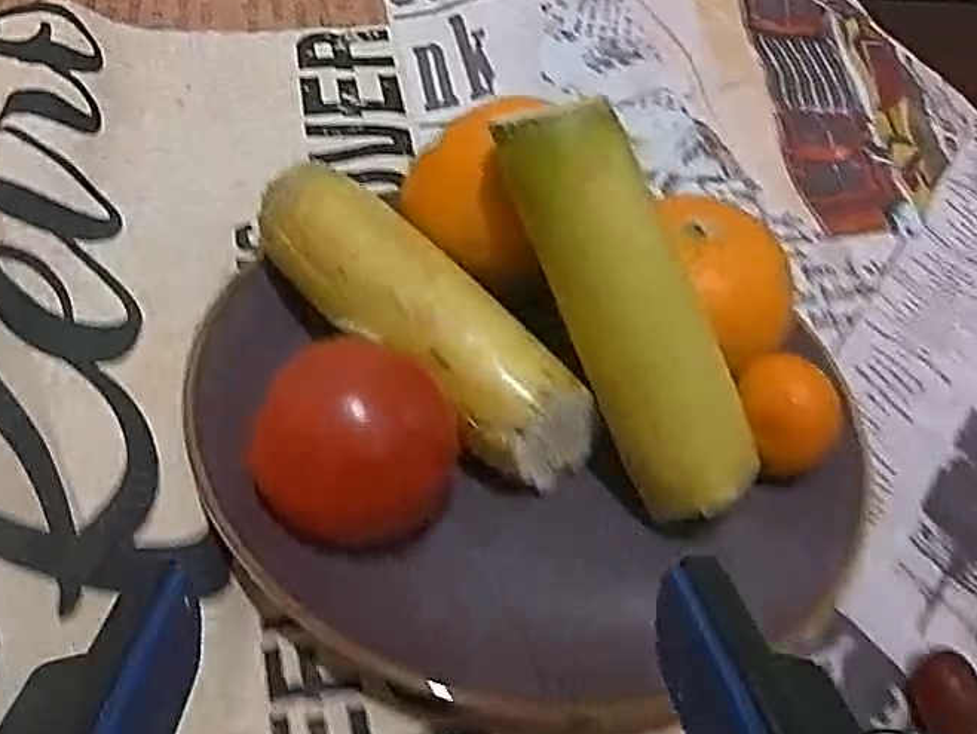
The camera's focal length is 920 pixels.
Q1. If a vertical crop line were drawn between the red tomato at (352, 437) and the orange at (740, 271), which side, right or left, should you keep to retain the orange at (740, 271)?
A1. Right.

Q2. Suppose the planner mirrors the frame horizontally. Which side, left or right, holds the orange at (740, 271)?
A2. Left.

